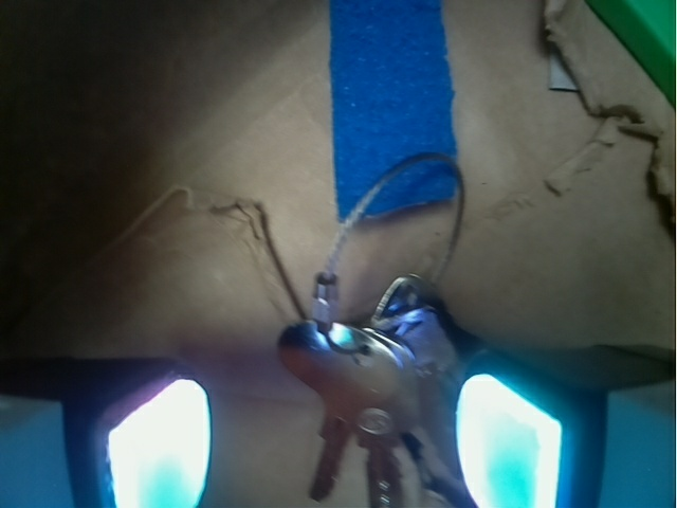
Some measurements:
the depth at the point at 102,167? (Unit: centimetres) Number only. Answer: 9.5
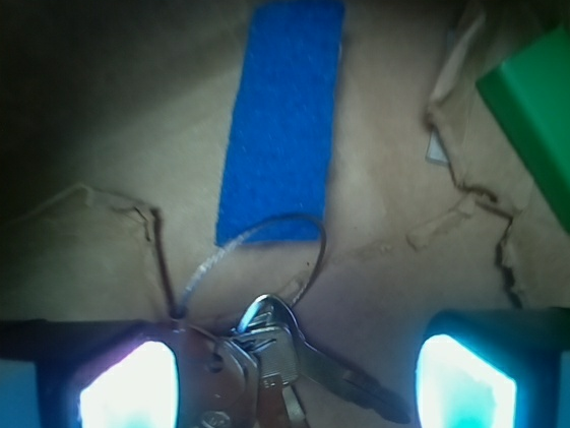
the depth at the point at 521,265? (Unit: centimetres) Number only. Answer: 10.7
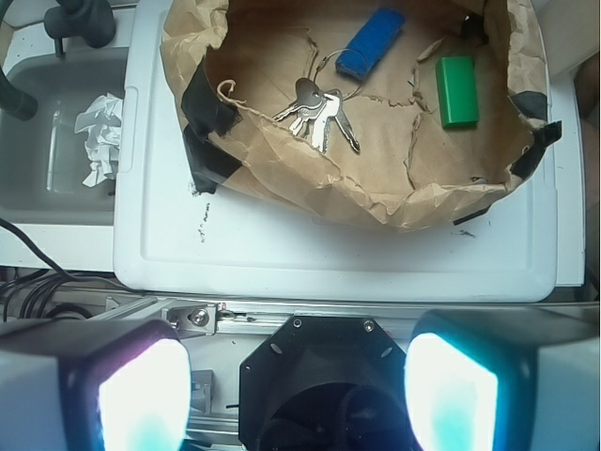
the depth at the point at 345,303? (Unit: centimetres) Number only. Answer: 27.9
